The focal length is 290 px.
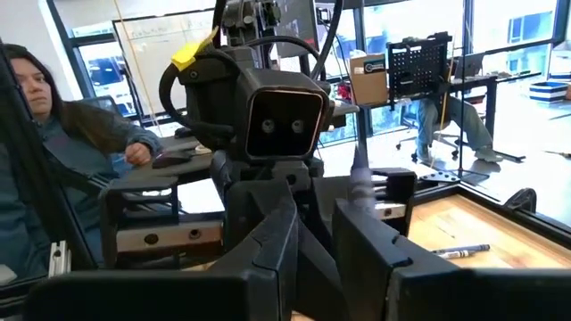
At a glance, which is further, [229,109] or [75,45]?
[75,45]

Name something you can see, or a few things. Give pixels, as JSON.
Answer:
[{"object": "pale grey crayon", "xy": [359, 178]}]

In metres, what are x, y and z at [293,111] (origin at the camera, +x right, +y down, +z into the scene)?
(0.001, -0.028, 0.165)

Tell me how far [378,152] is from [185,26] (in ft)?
7.570

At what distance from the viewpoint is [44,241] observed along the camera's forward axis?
3.140ft

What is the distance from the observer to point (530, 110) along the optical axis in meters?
3.875

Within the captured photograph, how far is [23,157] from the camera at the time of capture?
405mm

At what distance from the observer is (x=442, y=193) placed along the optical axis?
1.983 ft

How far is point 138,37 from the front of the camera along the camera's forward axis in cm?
249.7

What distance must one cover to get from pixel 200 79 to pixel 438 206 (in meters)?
0.537

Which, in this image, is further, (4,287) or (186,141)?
(186,141)

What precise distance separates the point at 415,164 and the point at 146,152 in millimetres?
2503

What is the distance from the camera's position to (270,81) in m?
0.159

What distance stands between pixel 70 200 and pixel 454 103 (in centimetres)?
282.9

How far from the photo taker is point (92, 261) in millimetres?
475

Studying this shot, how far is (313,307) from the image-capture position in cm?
11.1

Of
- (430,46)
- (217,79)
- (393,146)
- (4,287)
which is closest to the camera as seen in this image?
(217,79)

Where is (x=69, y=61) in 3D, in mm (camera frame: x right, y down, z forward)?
(-2063, -922, 2657)
